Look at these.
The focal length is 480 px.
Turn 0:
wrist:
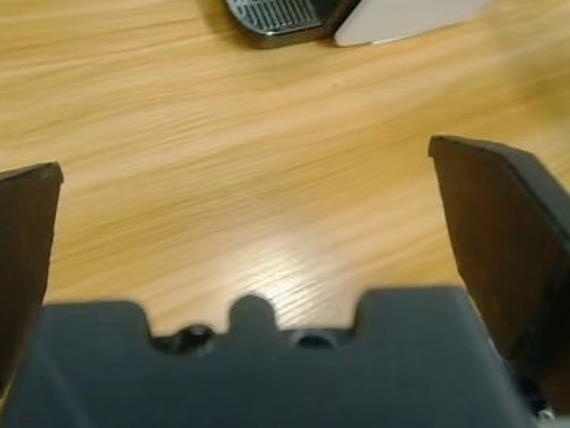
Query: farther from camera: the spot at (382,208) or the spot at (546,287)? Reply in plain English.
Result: The spot at (382,208) is deeper.
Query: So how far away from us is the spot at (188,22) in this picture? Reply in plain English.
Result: Somewhere near 0.372 meters.
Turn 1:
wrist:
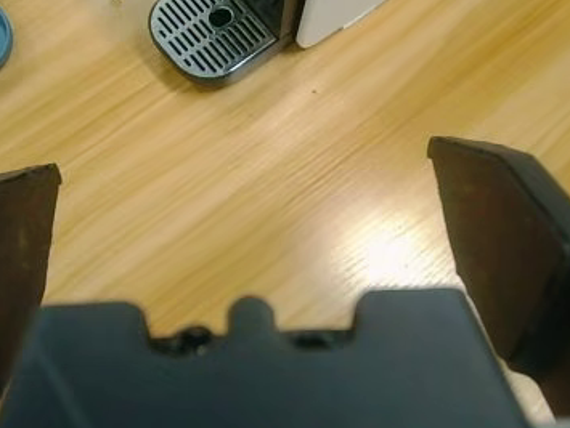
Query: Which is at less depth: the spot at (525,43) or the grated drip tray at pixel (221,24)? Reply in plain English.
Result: The grated drip tray at pixel (221,24) sits closer.
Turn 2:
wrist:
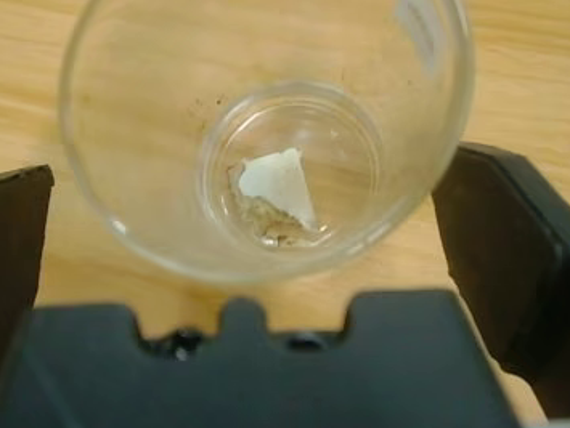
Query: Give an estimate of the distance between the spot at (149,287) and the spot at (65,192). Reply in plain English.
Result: Around 0.051 meters, point to point.
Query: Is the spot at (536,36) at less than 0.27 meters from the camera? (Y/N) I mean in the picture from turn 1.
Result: N
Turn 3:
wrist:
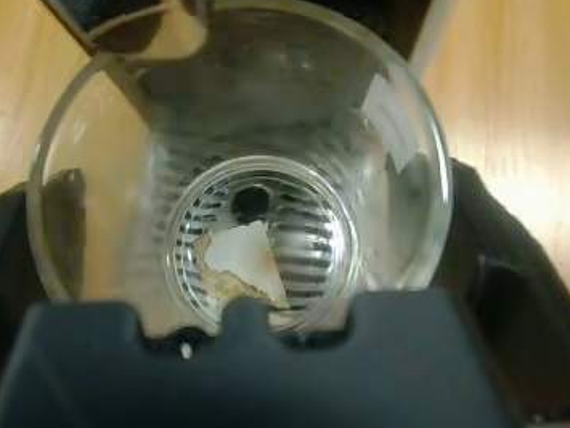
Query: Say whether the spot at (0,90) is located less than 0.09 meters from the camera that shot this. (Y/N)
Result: N
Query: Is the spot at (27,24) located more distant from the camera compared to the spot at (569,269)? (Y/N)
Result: Y
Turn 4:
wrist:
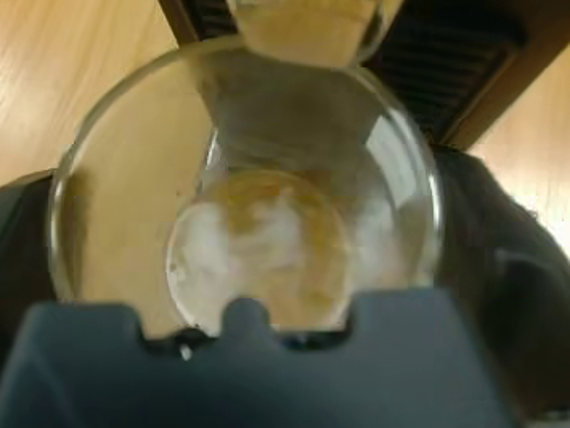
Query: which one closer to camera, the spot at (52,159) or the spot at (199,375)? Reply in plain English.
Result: That's the spot at (199,375).
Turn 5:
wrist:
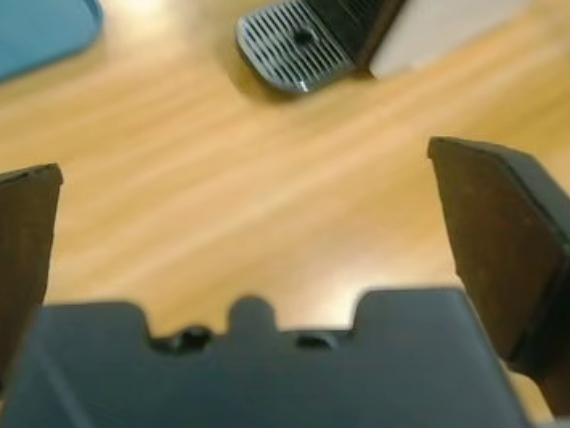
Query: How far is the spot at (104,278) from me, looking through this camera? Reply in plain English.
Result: It's 0.309 meters away.
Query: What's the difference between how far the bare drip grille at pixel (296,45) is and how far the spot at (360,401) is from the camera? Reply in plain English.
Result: About 0.332 meters further away.
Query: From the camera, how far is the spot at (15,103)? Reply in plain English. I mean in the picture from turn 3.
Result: That's 0.219 meters.
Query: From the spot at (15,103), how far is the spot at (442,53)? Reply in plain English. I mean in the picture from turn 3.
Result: Just about 0.200 meters.
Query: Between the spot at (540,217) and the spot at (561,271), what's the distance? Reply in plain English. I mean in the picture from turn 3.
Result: They're about 0.021 meters apart.
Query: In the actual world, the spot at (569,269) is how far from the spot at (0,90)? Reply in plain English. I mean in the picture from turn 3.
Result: Around 0.260 meters, point to point.
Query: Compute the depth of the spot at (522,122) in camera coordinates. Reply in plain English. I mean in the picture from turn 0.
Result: Roughly 0.497 meters.
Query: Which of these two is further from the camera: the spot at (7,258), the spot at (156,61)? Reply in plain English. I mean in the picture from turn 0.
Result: The spot at (156,61) is farther.
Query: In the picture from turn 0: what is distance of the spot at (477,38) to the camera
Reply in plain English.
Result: Roughly 0.505 meters from the viewpoint.
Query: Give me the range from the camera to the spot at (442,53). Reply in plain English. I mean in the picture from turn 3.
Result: 0.215 meters.
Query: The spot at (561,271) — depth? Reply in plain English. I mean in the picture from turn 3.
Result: I'd say 0.188 meters.
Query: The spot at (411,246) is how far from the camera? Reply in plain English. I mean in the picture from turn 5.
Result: Roughly 0.365 meters.
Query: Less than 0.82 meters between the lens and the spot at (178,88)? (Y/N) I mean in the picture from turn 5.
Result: Y
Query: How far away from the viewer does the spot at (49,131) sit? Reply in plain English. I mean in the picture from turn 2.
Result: I'd say 0.179 meters.
